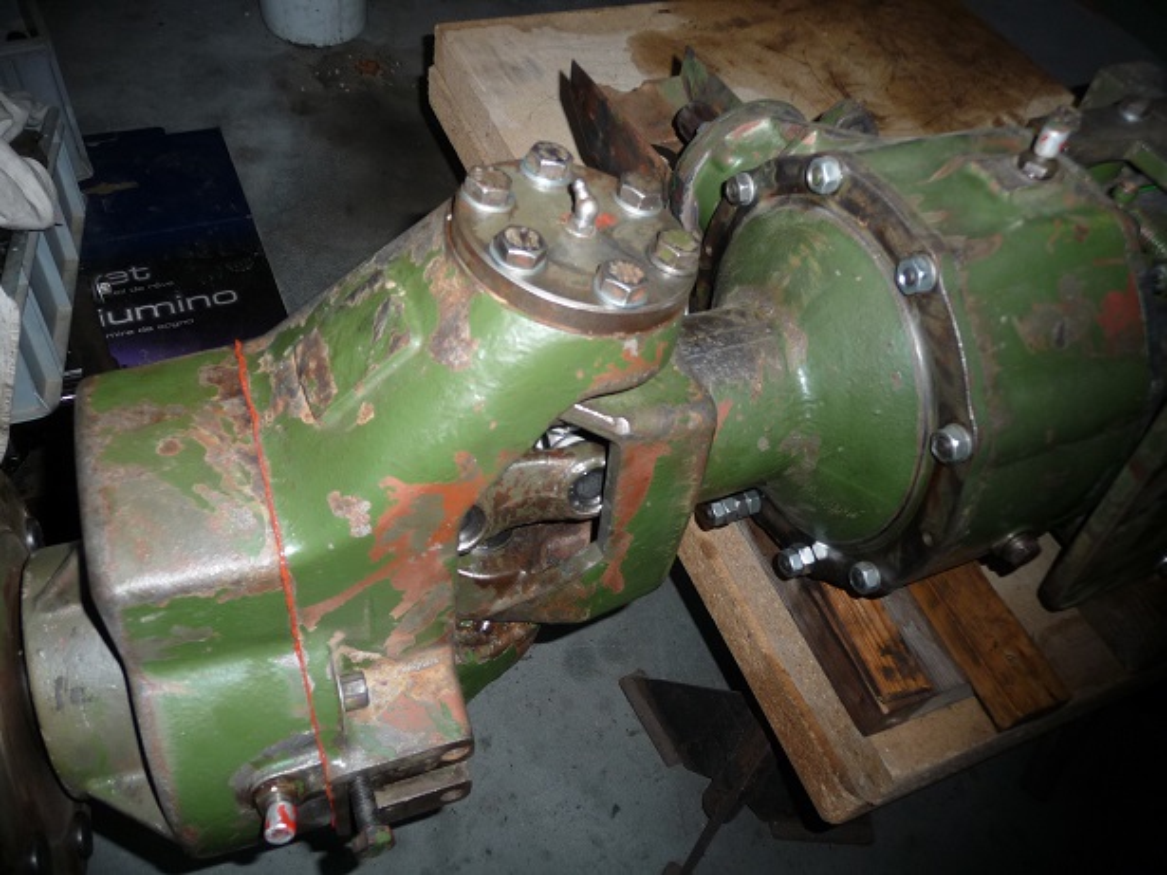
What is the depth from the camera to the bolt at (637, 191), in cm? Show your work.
Edge pixels: (617, 193), (662, 193)
Physical size across the view ≈ 2.0 cm
Size in the image = 662 − 617 = 45 px
Focal length ≈ 940 px
Depth = focal length × physical size ÷ size in the image = 940 × 2.0 ÷ 45 = 41.8 cm
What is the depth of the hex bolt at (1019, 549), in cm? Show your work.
Edge pixels: (999, 564), (1037, 535)
Physical size across the view ≈ 2.8 cm
Size in the image = √((1037 − 999)² + (564 − 535)²) = 48 px
Depth = focal length × physical size ÷ size in the image = 940 × 2.8 ÷ 48 = 54.8 cm
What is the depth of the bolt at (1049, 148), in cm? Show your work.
Edge pixels: (1073, 107), (1029, 178)
Physical size across the view ≈ 4.5 cm
Size in the image = √((1073 − 1029)² + (178 − 107)²) = 84 px
Depth = focal length × physical size ÷ size in the image = 940 × 4.5 ÷ 84 = 50.4 cm
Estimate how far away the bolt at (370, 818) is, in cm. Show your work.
Edge pixels: (362, 776), (362, 858)
Physical size across the view ≈ 3.8 cm
Size in the image = 858 − 776 = 82 px
Depth = focal length × physical size ÷ size in the image = 940 × 3.8 ÷ 82 = 43.6 cm
